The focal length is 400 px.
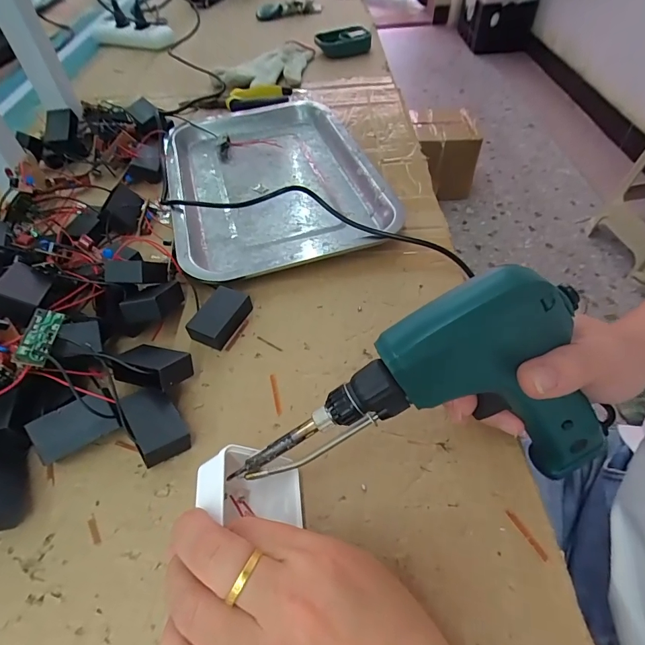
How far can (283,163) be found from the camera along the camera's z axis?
46.9 cm

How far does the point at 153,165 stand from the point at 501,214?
1.680 metres

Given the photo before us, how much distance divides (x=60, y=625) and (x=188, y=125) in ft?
1.680

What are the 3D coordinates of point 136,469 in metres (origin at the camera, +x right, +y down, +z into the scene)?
(-0.118, 0.093, 0.252)

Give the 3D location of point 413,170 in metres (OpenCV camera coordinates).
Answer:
(0.103, -0.173, 0.450)

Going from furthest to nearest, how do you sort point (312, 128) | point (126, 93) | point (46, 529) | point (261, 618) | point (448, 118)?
point (448, 118), point (126, 93), point (312, 128), point (46, 529), point (261, 618)

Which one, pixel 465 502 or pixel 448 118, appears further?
pixel 448 118

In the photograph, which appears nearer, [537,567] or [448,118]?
[537,567]

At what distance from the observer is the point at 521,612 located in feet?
0.645

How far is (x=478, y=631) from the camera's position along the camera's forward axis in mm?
193

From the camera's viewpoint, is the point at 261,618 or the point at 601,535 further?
the point at 601,535

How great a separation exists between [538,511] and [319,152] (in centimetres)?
42.4

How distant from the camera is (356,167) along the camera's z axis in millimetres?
432

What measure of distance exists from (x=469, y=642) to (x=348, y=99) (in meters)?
0.620

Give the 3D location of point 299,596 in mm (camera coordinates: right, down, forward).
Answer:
(-8, 98, 142)

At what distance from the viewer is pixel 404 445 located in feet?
0.827

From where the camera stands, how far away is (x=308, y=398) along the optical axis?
27.6cm

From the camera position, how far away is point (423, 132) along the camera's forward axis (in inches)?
63.76

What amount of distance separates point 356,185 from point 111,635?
40.3 cm

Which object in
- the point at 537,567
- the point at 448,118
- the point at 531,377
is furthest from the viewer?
the point at 448,118

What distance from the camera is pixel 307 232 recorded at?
1.269 ft

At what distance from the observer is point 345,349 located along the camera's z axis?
0.993 feet

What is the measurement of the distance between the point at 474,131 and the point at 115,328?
67.89 inches
